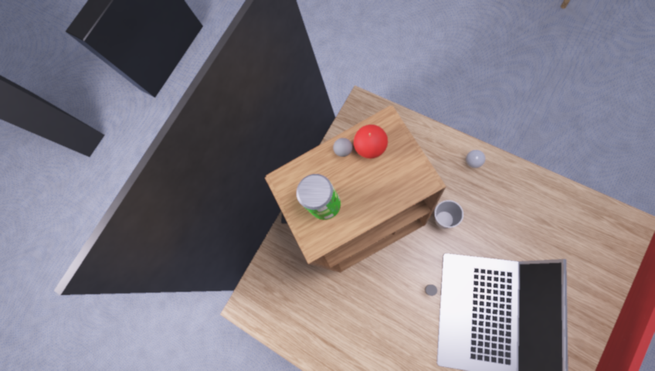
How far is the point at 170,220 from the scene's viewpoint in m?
1.086

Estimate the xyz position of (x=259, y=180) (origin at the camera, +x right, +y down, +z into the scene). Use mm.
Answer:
(-259, -19, 1476)

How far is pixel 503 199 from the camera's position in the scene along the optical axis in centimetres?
124.6

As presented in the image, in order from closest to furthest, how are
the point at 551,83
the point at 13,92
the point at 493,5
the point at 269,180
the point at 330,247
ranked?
the point at 330,247, the point at 269,180, the point at 13,92, the point at 551,83, the point at 493,5

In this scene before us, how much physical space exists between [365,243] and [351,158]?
294 mm

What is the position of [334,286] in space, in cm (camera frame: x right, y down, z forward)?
(2.4, 32.7, 126.2)

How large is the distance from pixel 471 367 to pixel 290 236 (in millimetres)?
677

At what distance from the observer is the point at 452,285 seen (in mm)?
1195

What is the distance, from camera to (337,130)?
139.6 centimetres

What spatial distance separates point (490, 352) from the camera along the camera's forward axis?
113.4cm

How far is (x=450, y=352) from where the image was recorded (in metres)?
1.150

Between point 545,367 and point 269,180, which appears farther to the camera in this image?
point 545,367

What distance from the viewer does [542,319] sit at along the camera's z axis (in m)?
1.031

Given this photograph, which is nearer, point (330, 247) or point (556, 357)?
point (330, 247)

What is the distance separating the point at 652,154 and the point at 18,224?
3.334 metres

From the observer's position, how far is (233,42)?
3.189 feet

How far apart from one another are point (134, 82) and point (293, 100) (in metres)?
1.239
